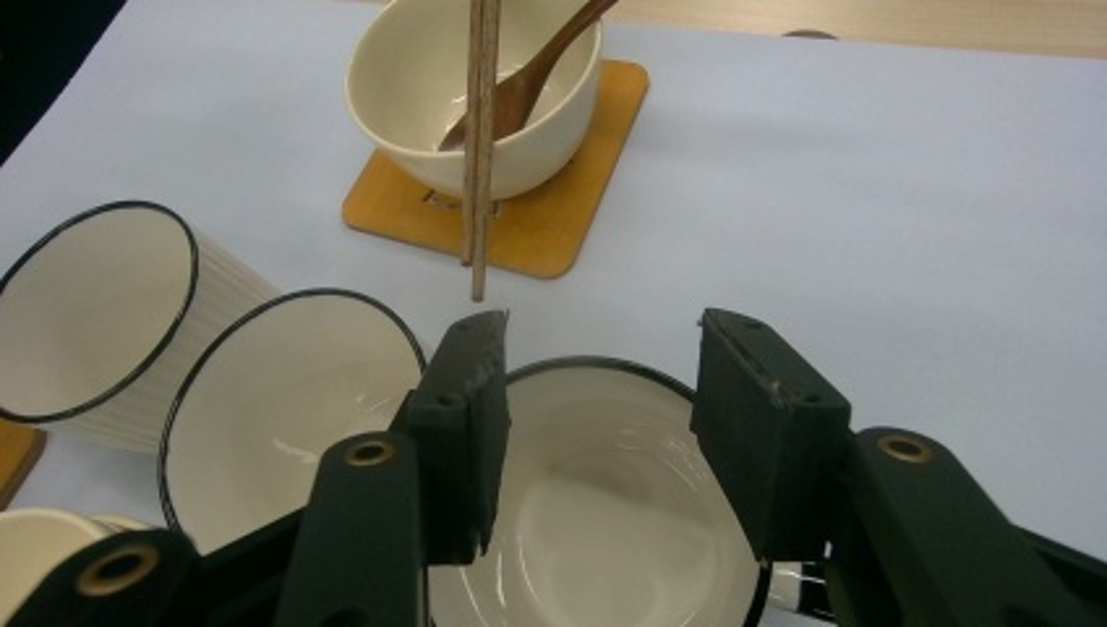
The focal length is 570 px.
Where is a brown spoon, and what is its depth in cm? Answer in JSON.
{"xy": [520, 87], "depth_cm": 26.8}
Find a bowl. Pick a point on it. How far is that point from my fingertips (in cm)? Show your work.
Where the fingertips would meet: pixel (598, 347), depth ~ 11.2 cm
Bowl: pixel (301, 380), depth ~ 21.3 cm
Forward = object depth - fingertip depth = 21.3 - 11.2 = 10.1 cm
Right of the fingertips ~ -10.4 cm
Down from the fingertips ~ 1.8 cm
Straight-line distance = sqrt(forward**2 + right**2 + down**2) = sqrt(10.1**2 + (-10.4)**2 + 1.8**2) = 14.6 cm
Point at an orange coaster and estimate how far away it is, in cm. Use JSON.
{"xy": [539, 225], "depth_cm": 28.6}
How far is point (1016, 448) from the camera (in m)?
0.209
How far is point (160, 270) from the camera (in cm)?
24.4
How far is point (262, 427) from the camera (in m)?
0.203
